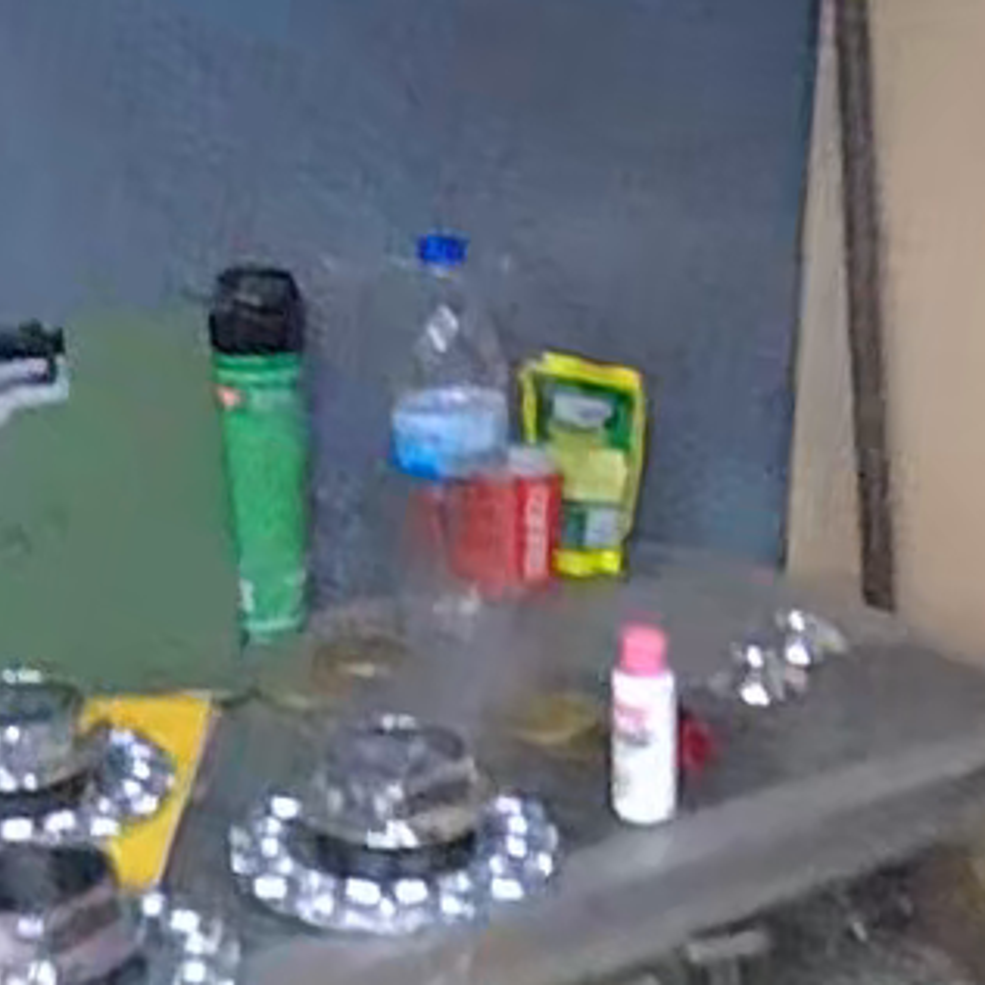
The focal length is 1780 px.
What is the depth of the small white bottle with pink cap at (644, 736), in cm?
94.0
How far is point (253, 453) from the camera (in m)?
1.169
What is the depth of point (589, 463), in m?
1.319
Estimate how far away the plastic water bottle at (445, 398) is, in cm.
118.8
